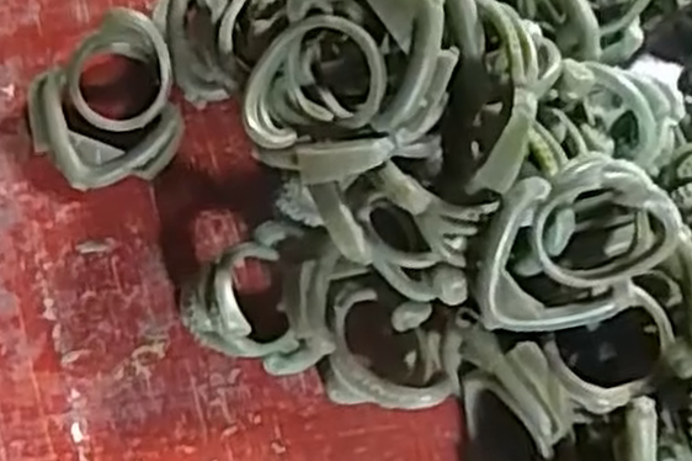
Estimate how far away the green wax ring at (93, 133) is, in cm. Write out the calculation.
Opposite edges: (109, 10), (109, 186)
Real size ≈ 3.9 cm
Size in pixels = 186 - 10 = 176 px
Focal length ≈ 940 px
Depth = focal length · real size / size in pixels = 940 · 3.9 / 176 = 20.8 cm
